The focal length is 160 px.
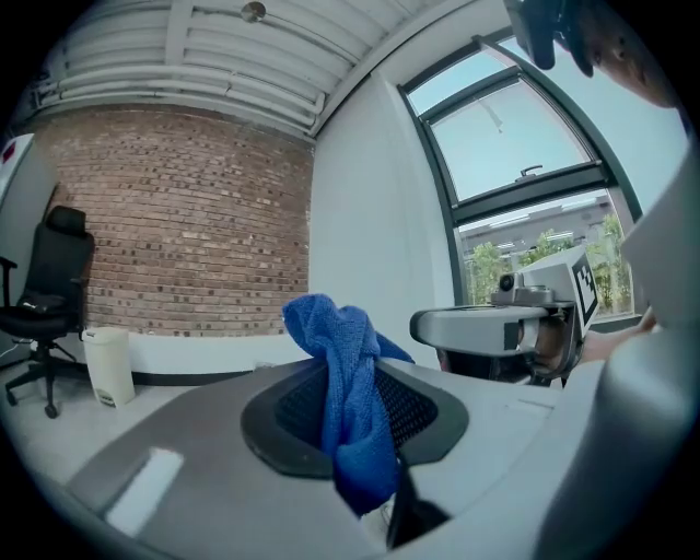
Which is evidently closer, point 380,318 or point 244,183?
point 380,318

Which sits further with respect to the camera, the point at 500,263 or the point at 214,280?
the point at 214,280

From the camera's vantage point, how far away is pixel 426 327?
0.360ft

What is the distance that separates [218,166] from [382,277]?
5.452ft

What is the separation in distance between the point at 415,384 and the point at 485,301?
3.109ft

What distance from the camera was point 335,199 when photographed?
4.083ft

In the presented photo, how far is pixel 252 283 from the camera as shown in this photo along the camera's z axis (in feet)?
3.92

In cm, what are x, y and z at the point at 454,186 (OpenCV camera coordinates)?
(62.3, -53.4, 80.4)

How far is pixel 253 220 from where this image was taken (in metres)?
1.25

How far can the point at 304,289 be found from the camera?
1.47m

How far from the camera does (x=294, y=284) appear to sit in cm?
141.8

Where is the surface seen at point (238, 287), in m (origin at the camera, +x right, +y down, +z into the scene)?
(-0.842, 0.079, 1.130)

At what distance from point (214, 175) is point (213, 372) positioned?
1.57m

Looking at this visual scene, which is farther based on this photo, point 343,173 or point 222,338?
point 343,173

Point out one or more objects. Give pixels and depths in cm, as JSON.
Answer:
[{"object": "cloth", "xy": [351, 407], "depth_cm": 8.6}]

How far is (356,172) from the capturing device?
3.463ft

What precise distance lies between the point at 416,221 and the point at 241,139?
1.86m

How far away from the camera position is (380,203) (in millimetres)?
858
